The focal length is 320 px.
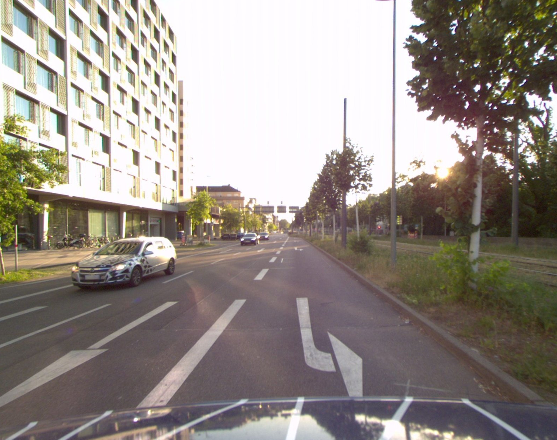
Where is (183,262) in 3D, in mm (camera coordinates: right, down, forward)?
(-5303, 2468, 18435)

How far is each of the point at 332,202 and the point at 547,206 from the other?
29.2 meters

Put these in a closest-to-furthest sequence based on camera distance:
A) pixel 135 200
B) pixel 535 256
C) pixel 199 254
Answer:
pixel 535 256, pixel 199 254, pixel 135 200

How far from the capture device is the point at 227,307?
7.20 metres

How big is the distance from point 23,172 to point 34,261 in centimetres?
759

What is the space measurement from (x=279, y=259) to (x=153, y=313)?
1188 cm

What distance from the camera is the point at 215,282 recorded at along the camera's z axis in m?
10.8

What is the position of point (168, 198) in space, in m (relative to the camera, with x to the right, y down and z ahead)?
(-14.98, -2.89, 45.92)

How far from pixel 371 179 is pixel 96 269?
12.4m

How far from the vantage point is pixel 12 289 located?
439 inches

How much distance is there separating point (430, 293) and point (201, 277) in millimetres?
8549

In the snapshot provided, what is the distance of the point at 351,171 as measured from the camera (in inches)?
593

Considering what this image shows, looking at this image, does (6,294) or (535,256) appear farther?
(535,256)

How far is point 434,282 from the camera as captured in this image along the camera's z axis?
23.0 ft

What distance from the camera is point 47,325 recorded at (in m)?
6.46

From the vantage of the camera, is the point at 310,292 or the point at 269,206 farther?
the point at 269,206

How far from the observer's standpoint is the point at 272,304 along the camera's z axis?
724cm

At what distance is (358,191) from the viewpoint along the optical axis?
15.8 meters

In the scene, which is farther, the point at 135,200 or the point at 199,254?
the point at 135,200

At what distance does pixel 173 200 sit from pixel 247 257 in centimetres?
3056

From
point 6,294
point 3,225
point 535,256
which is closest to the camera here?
point 6,294

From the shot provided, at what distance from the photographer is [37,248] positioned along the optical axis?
1017 inches

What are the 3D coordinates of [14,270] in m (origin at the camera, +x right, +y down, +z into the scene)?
(-10.47, 2.06, 13.49)
